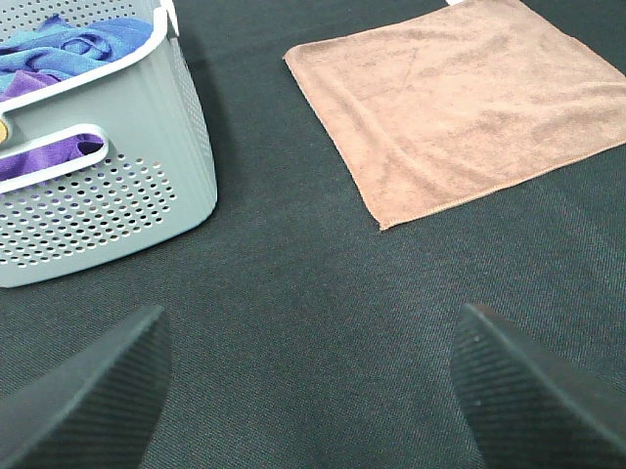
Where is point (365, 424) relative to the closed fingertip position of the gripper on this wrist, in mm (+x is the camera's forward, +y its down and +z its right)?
(217, 115, 38)

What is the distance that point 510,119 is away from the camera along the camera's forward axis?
52.0 centimetres

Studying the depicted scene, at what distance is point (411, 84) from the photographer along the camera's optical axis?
57.8 cm

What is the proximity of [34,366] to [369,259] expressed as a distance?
28.9cm

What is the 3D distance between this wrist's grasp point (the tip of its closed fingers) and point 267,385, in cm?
26.3

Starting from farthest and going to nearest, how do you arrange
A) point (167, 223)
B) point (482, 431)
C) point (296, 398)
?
1. point (167, 223)
2. point (296, 398)
3. point (482, 431)

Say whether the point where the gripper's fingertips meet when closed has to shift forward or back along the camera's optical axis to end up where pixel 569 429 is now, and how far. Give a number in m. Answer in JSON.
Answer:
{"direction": "back", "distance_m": 0.048}

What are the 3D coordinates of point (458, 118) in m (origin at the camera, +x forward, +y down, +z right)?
(0.530, -0.104, 0.161)

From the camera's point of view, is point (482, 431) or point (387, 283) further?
point (387, 283)

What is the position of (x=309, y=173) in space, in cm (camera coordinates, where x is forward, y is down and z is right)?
(50.3, -4.2, -0.2)

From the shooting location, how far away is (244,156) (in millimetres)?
531

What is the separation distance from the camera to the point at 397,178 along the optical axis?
486 mm

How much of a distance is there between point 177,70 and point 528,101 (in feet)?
1.241

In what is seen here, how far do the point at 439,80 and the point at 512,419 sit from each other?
0.535 m

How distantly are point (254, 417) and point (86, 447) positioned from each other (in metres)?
0.292

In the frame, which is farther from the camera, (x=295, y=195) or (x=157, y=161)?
(x=295, y=195)

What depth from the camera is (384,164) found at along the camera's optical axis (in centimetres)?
49.9

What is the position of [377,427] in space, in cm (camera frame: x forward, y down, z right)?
(33.6, 14.8, 4.5)

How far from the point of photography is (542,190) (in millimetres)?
455

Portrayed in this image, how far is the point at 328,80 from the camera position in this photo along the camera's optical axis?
60.0 cm

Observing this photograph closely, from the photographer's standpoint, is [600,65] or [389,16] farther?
[389,16]

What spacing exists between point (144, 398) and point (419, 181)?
1.340ft

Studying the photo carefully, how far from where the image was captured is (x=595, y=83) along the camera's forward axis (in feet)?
1.766

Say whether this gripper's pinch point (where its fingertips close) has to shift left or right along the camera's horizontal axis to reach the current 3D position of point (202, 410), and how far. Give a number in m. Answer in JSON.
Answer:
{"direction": "left", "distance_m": 0.079}

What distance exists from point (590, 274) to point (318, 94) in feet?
1.148

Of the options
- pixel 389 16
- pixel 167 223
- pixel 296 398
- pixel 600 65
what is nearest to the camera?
pixel 296 398

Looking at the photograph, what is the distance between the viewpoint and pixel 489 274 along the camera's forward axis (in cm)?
40.4
